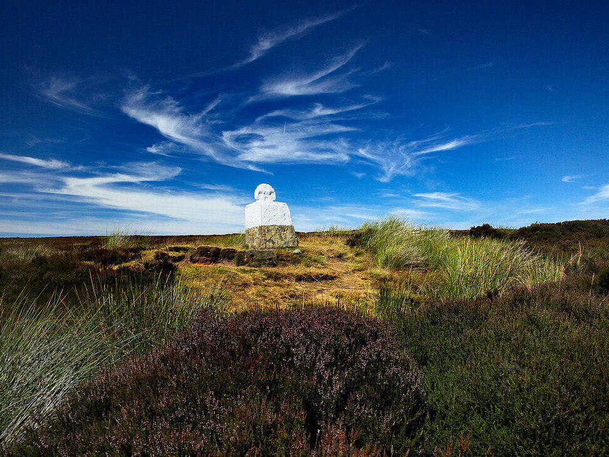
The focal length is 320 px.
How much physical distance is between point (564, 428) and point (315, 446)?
1.36 m

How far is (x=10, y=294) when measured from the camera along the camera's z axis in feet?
20.3

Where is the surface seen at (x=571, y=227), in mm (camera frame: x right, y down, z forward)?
(11783, -16, 14040)

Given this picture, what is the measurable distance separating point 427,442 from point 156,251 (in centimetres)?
1107

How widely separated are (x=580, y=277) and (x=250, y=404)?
5462 mm

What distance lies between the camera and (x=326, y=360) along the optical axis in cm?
228

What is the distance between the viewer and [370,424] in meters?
1.90

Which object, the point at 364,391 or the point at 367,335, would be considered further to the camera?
the point at 367,335

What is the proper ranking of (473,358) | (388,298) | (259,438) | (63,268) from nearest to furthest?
(259,438), (473,358), (388,298), (63,268)

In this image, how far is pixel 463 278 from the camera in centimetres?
603

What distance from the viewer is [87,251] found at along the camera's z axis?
10724 millimetres

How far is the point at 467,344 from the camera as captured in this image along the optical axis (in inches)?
102

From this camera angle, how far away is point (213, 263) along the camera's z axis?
10.6m

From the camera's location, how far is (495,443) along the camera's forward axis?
1.83 m

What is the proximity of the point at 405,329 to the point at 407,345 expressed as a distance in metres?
0.33

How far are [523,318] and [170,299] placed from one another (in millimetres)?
4227

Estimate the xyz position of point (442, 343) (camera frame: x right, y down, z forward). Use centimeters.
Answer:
(122, 101, 281)

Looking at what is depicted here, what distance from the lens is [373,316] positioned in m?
4.22

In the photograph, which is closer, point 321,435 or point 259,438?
point 259,438

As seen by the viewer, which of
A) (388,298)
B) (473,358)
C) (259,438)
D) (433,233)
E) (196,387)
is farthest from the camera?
(433,233)

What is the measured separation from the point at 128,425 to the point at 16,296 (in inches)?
236

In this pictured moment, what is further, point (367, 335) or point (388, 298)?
point (388, 298)

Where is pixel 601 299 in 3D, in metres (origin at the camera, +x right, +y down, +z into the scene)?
(3.37, 0.81, 3.59)
